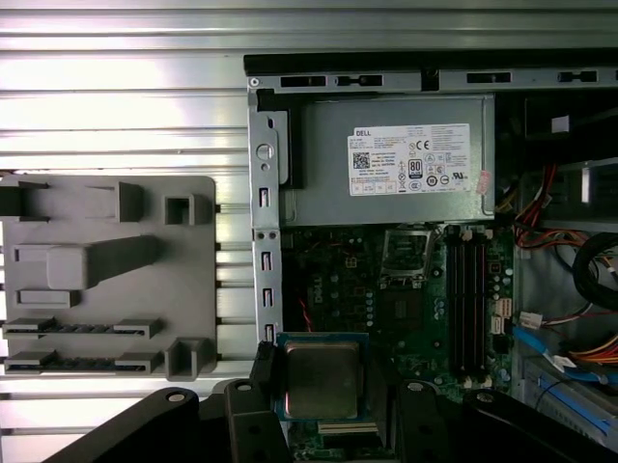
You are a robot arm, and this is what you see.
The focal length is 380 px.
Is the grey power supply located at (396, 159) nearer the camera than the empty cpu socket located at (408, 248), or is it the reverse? Looking at the grey power supply located at (396, 159) and the empty cpu socket located at (408, 248), what sits nearer the lens is the grey power supply.
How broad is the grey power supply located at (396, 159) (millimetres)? The grey power supply located at (396, 159) has a width of 79 millimetres.
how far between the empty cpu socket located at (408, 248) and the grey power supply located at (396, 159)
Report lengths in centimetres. The segment joining the empty cpu socket located at (408, 248) and the grey power supply located at (396, 159) has a length of 16.5 centimetres.
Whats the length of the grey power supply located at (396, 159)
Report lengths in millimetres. The real-world length of the grey power supply located at (396, 159) comes to approximately 121 millimetres.
